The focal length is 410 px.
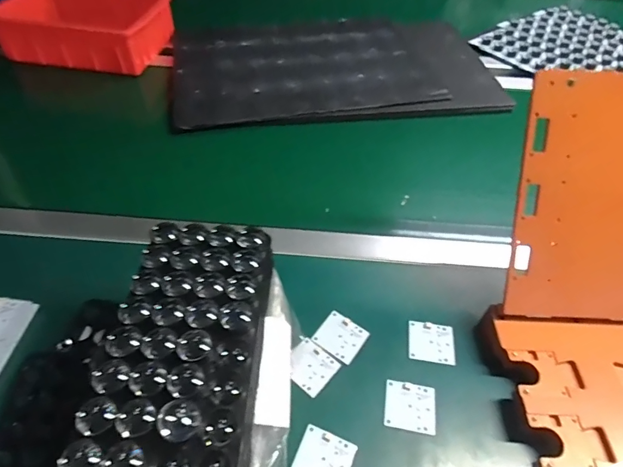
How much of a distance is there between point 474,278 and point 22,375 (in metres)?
0.474

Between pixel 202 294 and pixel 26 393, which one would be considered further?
pixel 26 393

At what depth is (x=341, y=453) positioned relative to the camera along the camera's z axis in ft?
1.203

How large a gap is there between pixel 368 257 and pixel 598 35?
0.807 meters

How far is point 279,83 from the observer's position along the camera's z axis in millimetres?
749

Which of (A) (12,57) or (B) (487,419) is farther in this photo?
(A) (12,57)

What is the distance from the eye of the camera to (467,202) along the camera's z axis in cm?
55.4

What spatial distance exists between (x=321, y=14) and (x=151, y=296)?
183.5cm

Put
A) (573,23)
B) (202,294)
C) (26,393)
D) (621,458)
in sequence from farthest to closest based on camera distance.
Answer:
(573,23) → (26,393) → (621,458) → (202,294)

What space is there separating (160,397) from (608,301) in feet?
1.361

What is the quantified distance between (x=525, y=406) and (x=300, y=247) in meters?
0.294

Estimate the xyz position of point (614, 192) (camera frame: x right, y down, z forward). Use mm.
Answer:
(282, -38, 382)

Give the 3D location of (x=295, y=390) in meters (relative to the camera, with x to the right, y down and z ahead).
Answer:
(-0.016, 0.153, 0.399)

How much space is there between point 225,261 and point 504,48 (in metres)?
0.813

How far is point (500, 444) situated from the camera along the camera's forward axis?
0.375 m

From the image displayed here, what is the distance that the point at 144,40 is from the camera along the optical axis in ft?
2.506

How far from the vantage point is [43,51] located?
2.469ft

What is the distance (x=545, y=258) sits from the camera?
0.399 m

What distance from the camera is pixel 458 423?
385 millimetres

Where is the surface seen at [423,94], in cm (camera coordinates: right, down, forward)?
(20.2, -24.9, 73.7)

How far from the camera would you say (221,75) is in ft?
2.434

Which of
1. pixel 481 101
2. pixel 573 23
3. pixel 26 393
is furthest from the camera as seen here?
pixel 573 23

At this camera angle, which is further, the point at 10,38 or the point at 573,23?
the point at 573,23
